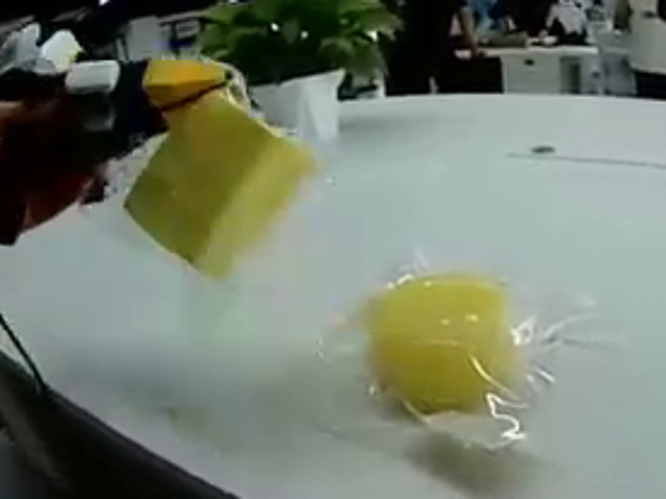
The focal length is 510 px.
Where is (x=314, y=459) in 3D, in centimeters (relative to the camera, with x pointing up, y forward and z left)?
(-10.0, 23.1, 1.2)

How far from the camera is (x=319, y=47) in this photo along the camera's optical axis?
2.701 ft

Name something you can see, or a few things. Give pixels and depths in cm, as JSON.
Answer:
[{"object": "yellow silicone block", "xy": [220, 182], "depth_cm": 26.1}, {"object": "potted plant", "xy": [293, 37], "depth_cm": 78.9}]

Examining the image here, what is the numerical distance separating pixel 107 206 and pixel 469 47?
10.090 ft

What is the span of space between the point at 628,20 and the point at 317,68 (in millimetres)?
2315

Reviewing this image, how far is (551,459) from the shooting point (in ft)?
0.638

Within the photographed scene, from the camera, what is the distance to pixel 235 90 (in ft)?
0.921

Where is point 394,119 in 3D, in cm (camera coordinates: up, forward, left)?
(27.9, 105.6, -12.2)

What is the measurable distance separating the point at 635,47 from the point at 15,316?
114.03 inches

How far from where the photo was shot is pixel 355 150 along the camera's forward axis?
817 millimetres

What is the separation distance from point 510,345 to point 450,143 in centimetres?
56.0

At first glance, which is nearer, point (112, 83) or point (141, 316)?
point (112, 83)

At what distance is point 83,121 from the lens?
0.884 ft

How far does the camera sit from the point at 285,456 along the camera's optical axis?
0.238 meters

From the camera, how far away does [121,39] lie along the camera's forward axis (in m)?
5.915

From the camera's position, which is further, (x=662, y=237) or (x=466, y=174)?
(x=466, y=174)

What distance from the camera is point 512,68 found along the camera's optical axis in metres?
3.028

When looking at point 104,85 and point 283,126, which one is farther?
point 283,126
